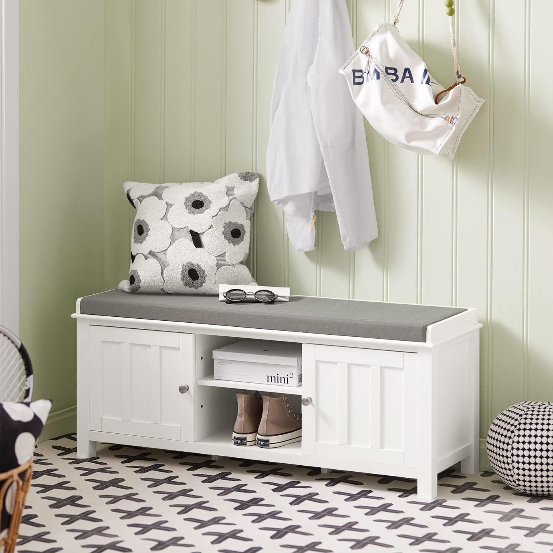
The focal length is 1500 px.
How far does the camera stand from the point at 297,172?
5218mm

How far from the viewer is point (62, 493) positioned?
15.3 feet

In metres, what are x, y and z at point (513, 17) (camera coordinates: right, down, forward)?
(0.77, -0.85, 4.91)

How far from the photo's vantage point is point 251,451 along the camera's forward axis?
4953 millimetres

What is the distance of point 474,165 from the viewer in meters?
5.06

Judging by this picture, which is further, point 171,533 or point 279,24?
point 279,24

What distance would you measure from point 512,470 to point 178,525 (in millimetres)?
1062

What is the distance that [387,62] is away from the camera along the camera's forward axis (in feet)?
15.7

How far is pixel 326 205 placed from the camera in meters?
5.39

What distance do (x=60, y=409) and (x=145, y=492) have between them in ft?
4.34

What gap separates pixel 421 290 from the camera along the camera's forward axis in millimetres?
5247

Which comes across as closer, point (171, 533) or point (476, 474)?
point (171, 533)

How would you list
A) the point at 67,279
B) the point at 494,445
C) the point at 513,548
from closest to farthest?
the point at 513,548
the point at 494,445
the point at 67,279

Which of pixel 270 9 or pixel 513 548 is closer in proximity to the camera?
pixel 513 548

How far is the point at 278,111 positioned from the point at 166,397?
107 cm

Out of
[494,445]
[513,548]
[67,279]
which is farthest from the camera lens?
[67,279]

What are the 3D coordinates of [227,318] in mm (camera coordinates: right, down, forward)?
(-161, 140, 4946)

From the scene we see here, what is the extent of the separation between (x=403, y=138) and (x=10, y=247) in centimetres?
150

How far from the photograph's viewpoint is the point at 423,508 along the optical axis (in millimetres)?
4433

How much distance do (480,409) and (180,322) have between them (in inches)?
42.3

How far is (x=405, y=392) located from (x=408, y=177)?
97 cm

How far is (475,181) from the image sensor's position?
506 centimetres

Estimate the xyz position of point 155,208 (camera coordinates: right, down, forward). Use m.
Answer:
(-0.45, -0.25, 5.54)
